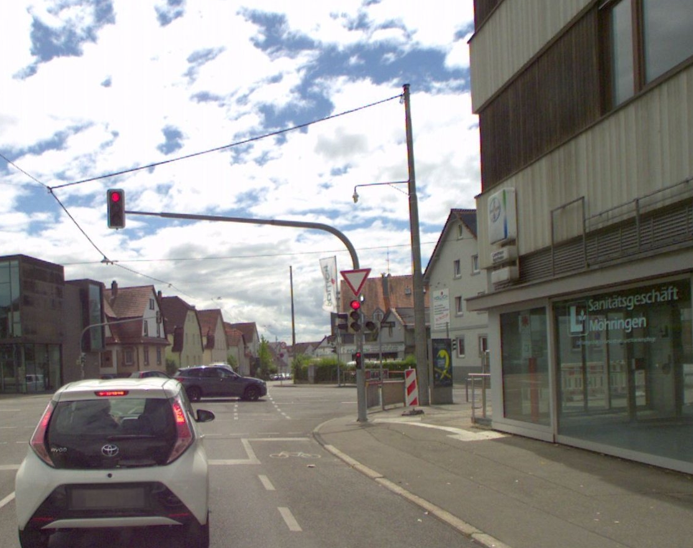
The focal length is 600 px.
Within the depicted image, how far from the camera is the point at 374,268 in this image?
1693 cm

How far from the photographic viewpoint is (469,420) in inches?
562

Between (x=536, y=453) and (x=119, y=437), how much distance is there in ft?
22.9

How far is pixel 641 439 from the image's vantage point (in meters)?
8.91

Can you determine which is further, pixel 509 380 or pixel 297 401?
pixel 297 401

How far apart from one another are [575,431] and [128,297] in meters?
58.3

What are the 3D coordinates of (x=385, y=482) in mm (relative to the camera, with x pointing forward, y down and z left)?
(8042, 2715, -460)

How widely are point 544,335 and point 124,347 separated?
54569 millimetres

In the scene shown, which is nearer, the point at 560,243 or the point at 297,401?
the point at 560,243

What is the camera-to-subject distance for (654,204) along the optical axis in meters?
8.42

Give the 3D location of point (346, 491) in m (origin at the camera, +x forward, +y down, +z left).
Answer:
(7.43, 2.65, 0.03)

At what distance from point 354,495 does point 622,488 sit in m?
2.84

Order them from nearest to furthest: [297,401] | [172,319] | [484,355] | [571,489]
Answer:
[571,489], [484,355], [297,401], [172,319]

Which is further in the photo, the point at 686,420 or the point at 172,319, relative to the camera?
the point at 172,319

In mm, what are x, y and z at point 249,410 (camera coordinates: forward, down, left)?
(21424, 4881, 3601)

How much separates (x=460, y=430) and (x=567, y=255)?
417 cm

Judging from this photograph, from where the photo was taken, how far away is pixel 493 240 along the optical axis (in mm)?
11809

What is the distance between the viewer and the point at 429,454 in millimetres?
9885

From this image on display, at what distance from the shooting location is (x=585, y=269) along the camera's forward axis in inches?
362

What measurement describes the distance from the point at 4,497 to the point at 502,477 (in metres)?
6.23

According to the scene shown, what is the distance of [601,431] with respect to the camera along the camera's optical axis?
9549mm

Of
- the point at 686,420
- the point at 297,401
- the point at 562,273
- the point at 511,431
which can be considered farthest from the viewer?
the point at 297,401

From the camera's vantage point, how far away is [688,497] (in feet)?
22.3
